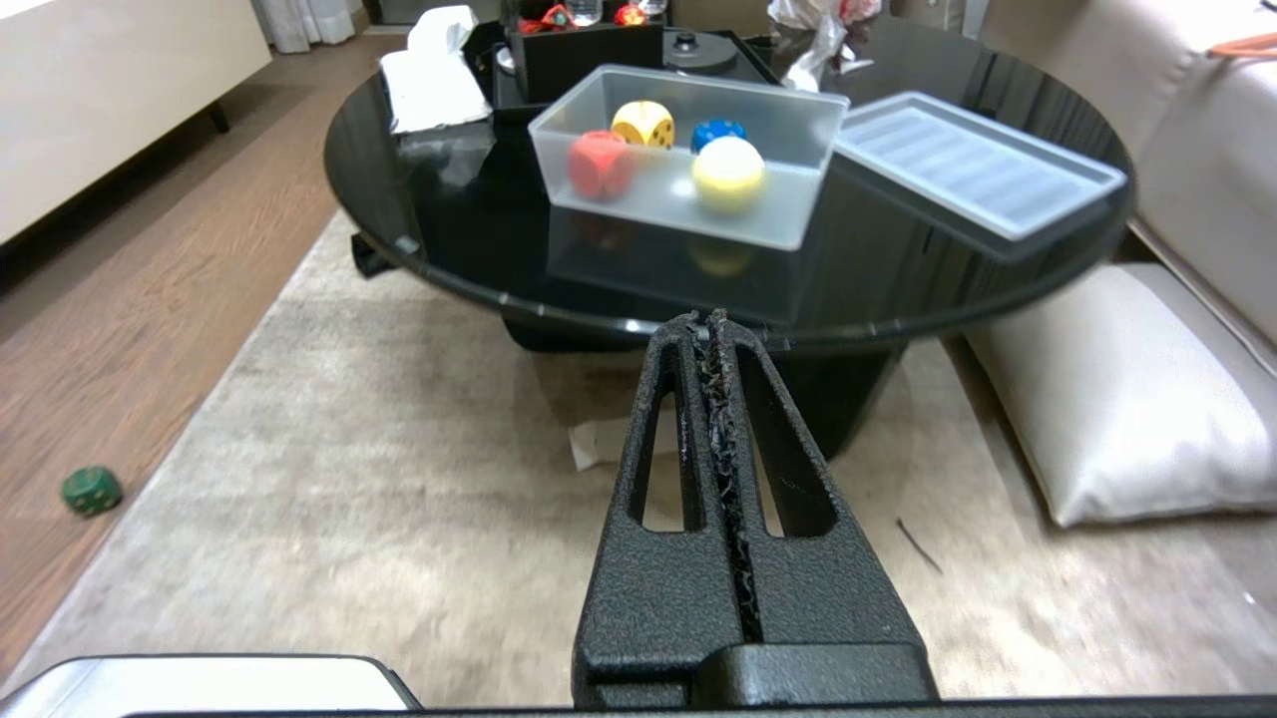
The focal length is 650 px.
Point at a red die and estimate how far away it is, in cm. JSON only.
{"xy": [599, 164], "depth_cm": 55.0}
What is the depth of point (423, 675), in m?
0.689
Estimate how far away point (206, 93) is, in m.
1.583
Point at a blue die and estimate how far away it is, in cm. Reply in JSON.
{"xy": [716, 132], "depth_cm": 58.9}
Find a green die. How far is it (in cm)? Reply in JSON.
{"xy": [90, 491], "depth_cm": 83.0}
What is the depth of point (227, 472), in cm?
89.6
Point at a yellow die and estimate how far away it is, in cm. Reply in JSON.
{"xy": [642, 122], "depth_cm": 61.9}
